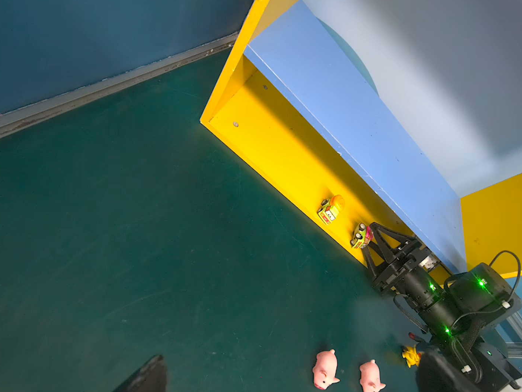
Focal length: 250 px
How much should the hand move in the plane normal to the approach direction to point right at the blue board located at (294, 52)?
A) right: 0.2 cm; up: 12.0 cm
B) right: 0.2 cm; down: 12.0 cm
A
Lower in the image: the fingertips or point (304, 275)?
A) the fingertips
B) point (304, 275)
A
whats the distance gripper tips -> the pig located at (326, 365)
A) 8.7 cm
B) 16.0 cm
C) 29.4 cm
C
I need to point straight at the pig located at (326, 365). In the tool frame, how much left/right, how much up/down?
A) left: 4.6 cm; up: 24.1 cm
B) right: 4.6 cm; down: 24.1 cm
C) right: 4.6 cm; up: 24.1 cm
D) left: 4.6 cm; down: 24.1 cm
B
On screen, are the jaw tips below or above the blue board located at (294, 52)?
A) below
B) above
A
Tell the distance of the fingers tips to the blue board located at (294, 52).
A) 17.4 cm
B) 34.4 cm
B
